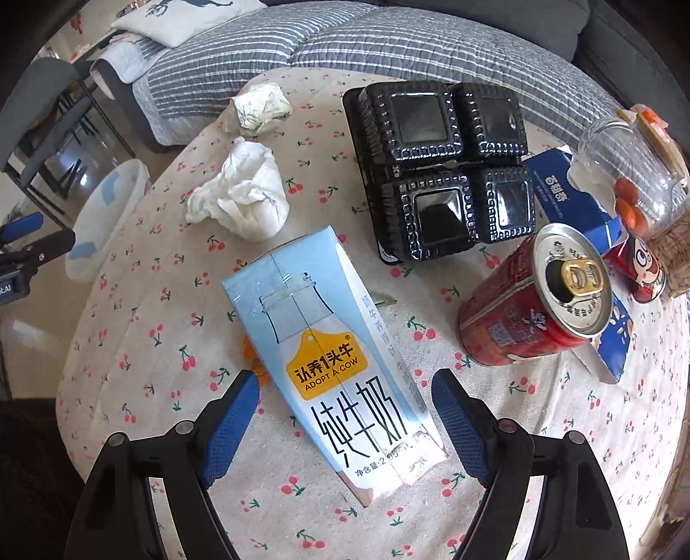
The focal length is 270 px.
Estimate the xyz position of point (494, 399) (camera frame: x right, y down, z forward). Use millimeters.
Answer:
(91, 59, 139)

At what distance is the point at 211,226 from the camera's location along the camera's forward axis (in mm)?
187

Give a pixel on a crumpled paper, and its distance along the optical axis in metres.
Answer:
(259,106), 0.186 metres

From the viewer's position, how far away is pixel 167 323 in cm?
16.3

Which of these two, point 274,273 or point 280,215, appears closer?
point 274,273

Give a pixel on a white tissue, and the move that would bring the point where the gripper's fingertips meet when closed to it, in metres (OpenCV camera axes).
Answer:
(242, 198), offset (-0.073, -0.108, 0.033)

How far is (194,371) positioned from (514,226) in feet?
0.743

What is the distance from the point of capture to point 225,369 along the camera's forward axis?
15.2 centimetres

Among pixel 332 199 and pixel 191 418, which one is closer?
pixel 191 418

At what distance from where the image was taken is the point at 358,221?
0.181 metres

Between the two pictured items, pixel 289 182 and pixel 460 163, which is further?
pixel 289 182

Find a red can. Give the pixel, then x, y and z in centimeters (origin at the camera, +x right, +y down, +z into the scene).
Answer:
(535, 297), at (6.6, -0.2, 7.7)

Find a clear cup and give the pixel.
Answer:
(630,172)

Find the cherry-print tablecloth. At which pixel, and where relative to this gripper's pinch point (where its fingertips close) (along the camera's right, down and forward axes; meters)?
(142,302), offset (-0.166, -0.038, 0.040)

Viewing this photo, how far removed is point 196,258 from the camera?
0.178 meters

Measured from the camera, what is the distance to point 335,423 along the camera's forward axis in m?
0.093

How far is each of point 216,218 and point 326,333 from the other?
139 mm

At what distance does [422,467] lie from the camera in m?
0.101

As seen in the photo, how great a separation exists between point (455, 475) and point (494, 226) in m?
0.151

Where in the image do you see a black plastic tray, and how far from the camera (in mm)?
(444, 172), 121 mm

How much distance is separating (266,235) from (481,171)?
14.1 cm

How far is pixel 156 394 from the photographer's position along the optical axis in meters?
0.146

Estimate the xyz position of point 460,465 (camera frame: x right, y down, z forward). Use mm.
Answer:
(68, 97, 127)
